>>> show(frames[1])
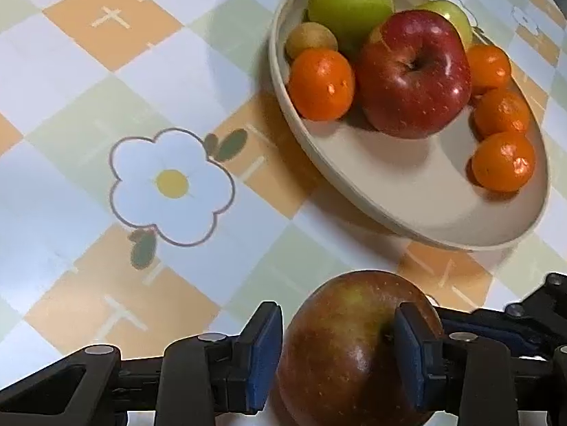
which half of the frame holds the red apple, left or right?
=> right
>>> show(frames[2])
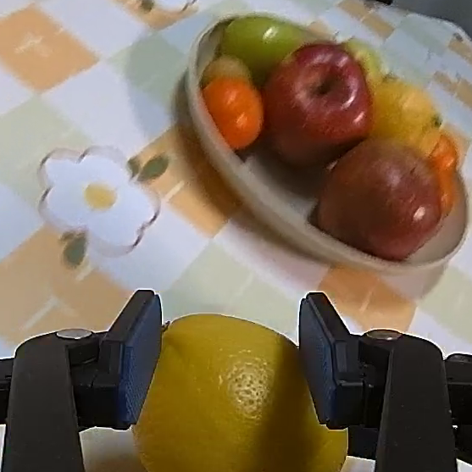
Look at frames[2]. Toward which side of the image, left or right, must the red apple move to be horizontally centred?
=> left
